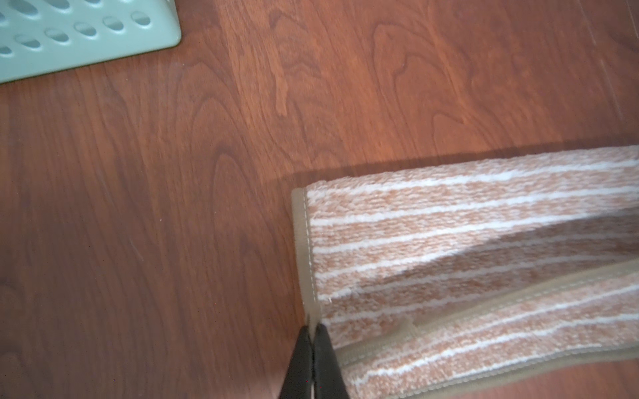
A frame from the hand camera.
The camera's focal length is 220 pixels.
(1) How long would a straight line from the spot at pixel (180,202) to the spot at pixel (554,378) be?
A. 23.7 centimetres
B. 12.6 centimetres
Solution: A. 23.7 centimetres
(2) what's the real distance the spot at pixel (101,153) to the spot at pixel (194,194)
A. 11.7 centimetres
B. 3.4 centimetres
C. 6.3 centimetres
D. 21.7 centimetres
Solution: C. 6.3 centimetres
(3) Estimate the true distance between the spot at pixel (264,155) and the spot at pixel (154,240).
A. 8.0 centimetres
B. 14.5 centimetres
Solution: A. 8.0 centimetres
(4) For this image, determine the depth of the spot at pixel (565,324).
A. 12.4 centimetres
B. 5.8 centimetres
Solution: A. 12.4 centimetres
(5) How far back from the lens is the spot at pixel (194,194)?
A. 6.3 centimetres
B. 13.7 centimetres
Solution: B. 13.7 centimetres
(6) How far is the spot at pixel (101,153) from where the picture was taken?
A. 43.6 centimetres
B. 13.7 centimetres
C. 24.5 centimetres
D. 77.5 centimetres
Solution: B. 13.7 centimetres
